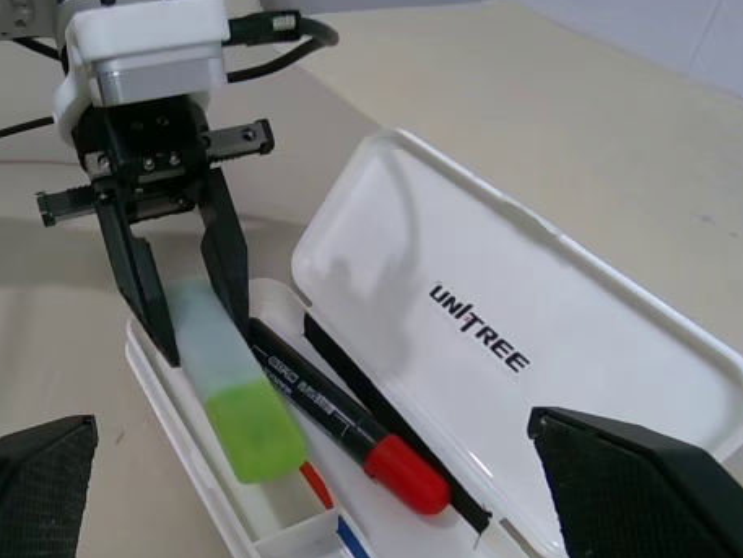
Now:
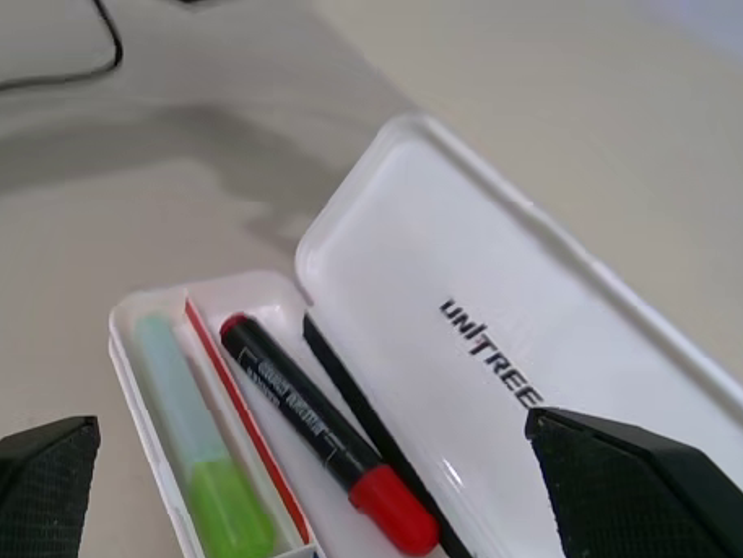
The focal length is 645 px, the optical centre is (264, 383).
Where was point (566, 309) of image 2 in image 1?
[542, 281]
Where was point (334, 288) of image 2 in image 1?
[329, 288]
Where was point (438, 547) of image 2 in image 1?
[449, 506]
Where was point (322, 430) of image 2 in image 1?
[333, 410]
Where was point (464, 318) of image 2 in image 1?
[452, 300]
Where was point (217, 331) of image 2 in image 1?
hidden
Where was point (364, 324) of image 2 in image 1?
[361, 317]
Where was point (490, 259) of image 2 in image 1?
[469, 245]
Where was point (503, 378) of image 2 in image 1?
[492, 348]
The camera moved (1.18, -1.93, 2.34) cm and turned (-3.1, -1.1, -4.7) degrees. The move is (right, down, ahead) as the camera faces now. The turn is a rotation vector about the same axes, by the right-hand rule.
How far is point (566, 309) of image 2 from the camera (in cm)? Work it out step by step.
Match in image 1: (542, 281)
Lens distortion: small
With the camera's turn undone = (542, 281) rotated by (3.1, 1.1, 4.7) degrees = (568, 268)
Parallax in y = 268 - 309 = -41 px
Pixels from centre = 268 - 383 = -115 px
Depth = (focal length * move down - pixels from centre * move ahead) / parallax = (645 * (-1.93) - (-115) * 2.34) / (-41) = (-1244.85 - (-269.1)) / (-41) = -975.75 / (-41) = 23.8 cm
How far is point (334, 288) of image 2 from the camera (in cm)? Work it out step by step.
Match in image 1: (329, 288)
Lens distortion: small
With the camera's turn undone = (329, 288) rotated by (3.1, 1.1, 4.7) degrees = (351, 258)
Parallax in y = 258 - 288 = -30 px
Pixels from centre = 258 - 383 = -125 px
Depth = (focal length * move down - pixels from centre * move ahead) / parallax = (645 * (-1.93) - (-125) * 2.34) / (-30) = (-1244.85 - (-292.5)) / (-30) = -952.35 / (-30) = 31.7 cm
